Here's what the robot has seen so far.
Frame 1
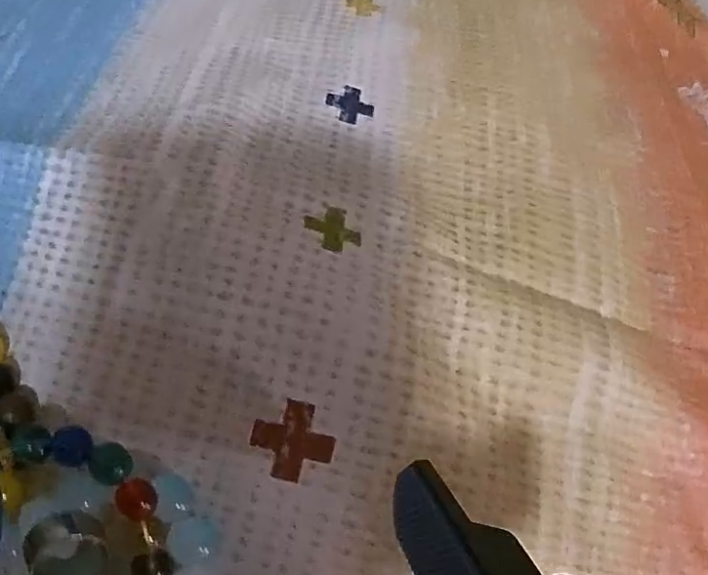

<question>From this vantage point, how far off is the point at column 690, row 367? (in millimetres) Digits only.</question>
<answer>186</answer>
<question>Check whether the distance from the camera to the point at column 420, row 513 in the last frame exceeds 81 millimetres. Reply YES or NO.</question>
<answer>YES</answer>
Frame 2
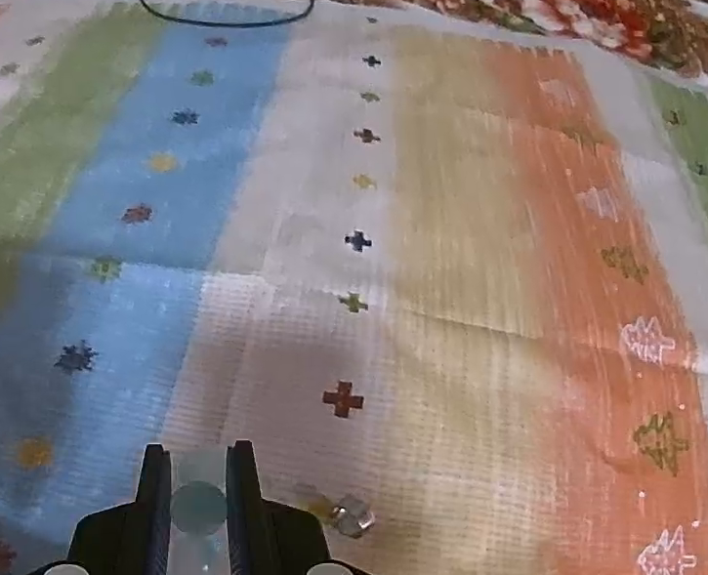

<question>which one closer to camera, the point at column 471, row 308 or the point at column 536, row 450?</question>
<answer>point at column 536, row 450</answer>
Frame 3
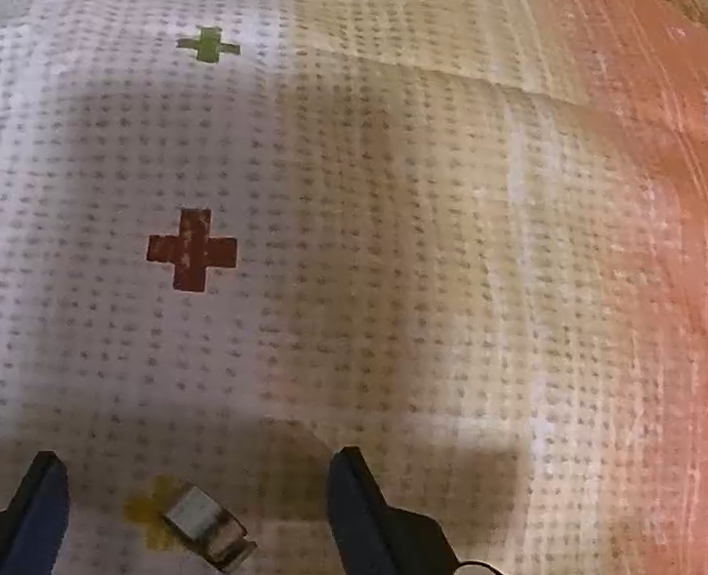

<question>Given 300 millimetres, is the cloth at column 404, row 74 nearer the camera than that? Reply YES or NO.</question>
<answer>YES</answer>
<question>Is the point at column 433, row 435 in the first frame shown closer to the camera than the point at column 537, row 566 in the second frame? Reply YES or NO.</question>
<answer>YES</answer>
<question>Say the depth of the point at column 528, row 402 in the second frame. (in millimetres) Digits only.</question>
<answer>312</answer>
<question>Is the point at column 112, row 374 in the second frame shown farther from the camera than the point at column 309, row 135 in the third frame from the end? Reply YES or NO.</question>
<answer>YES</answer>
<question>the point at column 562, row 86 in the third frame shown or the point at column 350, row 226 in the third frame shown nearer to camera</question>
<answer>point at column 350, row 226 in the third frame shown</answer>
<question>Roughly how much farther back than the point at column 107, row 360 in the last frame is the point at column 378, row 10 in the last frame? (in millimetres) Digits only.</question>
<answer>51</answer>
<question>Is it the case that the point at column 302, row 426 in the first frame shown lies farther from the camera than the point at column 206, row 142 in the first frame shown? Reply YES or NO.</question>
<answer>NO</answer>
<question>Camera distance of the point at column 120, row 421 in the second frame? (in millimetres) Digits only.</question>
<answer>273</answer>
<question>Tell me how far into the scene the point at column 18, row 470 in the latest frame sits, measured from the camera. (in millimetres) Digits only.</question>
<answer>108</answer>
